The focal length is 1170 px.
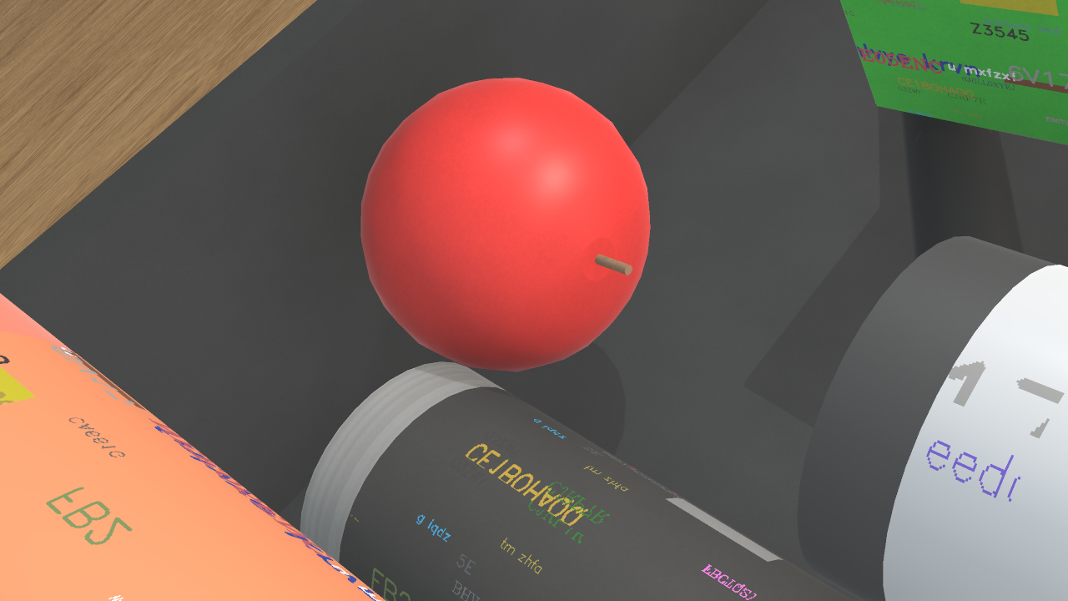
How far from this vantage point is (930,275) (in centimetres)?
17.5

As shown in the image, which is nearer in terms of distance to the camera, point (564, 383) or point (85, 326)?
point (85, 326)

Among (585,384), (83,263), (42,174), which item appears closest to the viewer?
(83,263)

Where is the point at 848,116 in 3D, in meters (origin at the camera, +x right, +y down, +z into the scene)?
(0.105, -0.061, 0.390)

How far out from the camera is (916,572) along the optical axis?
0.166 metres

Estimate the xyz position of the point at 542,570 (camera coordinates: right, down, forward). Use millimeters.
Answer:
(2, 56, 241)

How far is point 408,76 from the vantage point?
31.8 cm

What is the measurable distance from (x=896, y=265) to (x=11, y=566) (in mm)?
274

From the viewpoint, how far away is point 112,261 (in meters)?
0.272

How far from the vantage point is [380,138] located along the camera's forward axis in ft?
1.048

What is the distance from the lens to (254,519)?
0.157m

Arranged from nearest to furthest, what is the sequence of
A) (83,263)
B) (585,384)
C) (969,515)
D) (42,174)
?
(969,515) → (83,263) → (585,384) → (42,174)

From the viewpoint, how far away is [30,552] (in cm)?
13.5

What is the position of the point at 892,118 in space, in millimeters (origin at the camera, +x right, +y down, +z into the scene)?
(118, -60, 384)

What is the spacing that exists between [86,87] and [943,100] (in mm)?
1668

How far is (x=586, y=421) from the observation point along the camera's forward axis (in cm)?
34.1

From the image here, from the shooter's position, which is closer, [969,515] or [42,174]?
[969,515]

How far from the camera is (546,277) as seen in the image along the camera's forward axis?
0.905 ft

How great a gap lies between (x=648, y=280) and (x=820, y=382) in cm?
6.7

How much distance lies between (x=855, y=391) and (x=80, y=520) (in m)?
0.106

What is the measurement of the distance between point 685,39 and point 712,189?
5.9cm

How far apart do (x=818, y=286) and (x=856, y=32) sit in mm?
87

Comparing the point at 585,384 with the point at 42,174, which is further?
the point at 42,174
